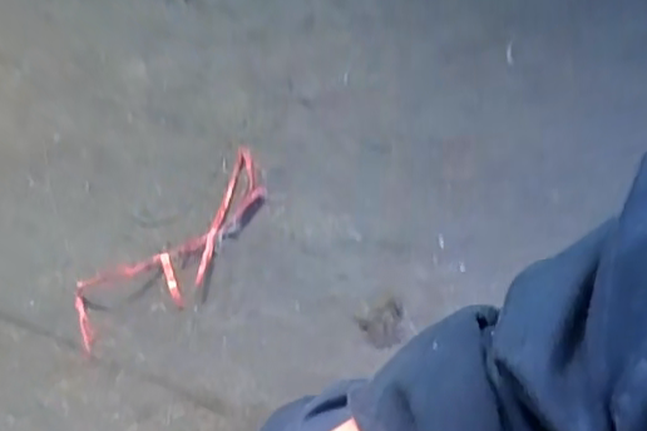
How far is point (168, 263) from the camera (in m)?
0.974
